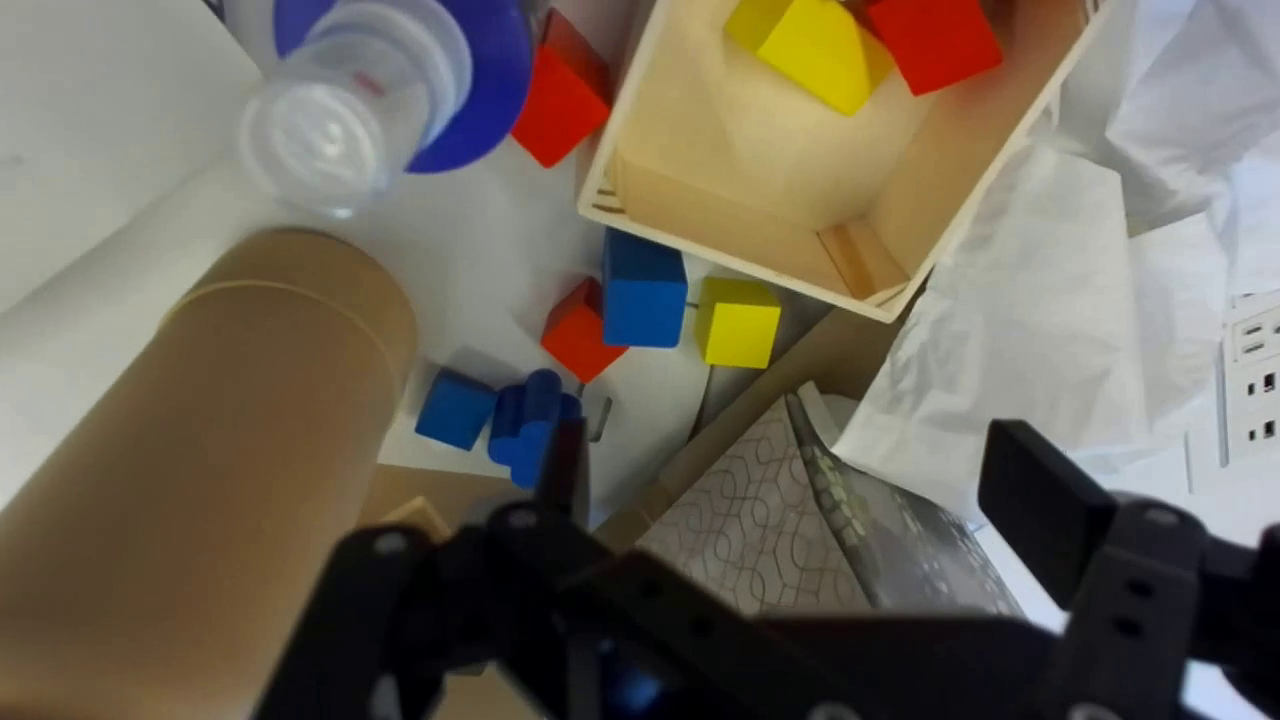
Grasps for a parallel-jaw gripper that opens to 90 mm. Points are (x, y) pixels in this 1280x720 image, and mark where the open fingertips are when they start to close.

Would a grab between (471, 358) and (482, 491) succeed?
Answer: No

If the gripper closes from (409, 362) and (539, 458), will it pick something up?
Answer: No

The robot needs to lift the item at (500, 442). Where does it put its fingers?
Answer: [[390, 417], [564, 409]]

